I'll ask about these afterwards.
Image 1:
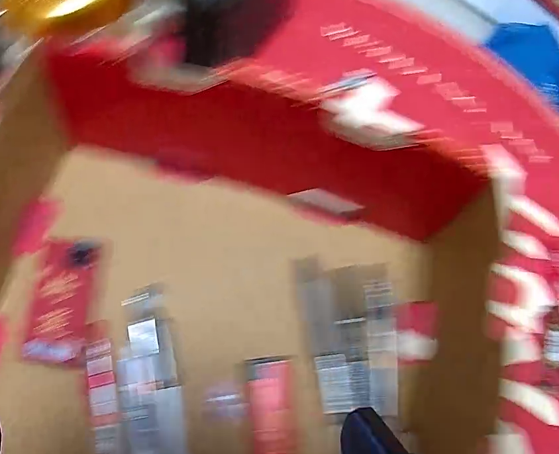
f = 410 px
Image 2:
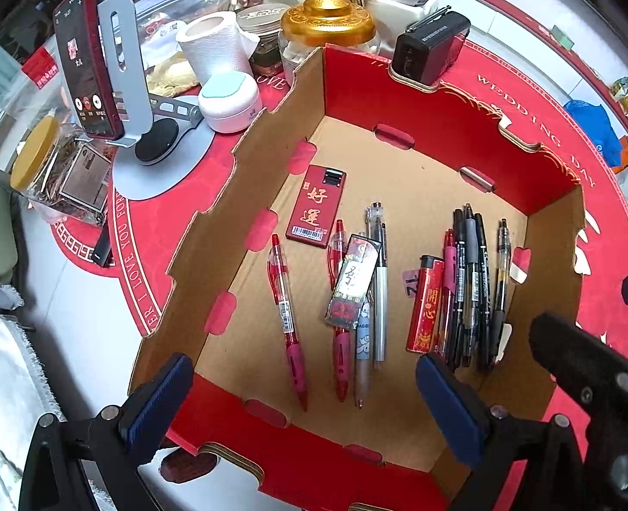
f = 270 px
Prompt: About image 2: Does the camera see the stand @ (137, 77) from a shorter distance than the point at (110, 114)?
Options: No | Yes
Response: Yes

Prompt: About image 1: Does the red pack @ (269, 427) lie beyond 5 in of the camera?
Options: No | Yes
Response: Yes

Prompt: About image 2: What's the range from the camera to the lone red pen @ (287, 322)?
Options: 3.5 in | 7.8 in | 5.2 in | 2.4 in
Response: 7.8 in

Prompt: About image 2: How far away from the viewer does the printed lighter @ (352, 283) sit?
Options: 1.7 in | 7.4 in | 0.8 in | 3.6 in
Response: 7.4 in

